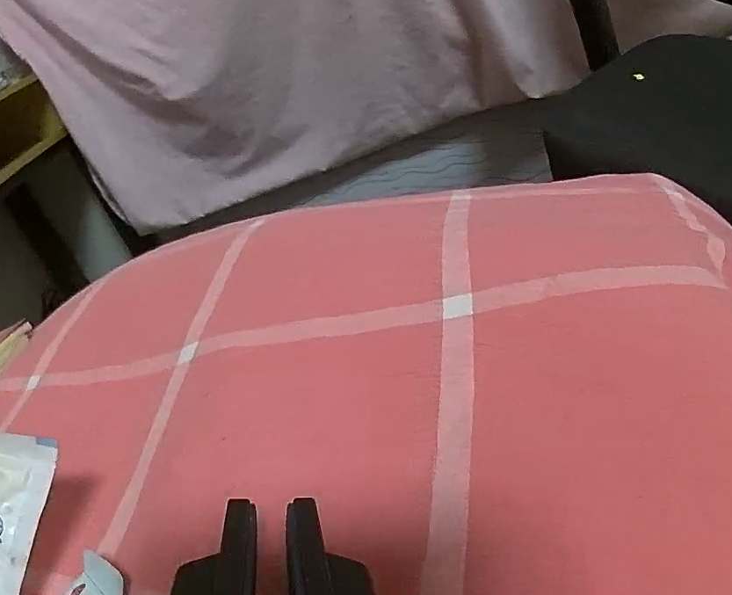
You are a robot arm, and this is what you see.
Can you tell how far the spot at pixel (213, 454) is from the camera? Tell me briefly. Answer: 0.155 meters, roughly.
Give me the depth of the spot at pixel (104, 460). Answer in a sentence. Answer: I'd estimate 0.175 meters.
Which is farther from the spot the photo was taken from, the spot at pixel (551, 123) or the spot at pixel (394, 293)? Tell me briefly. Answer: The spot at pixel (551, 123), I'd say.
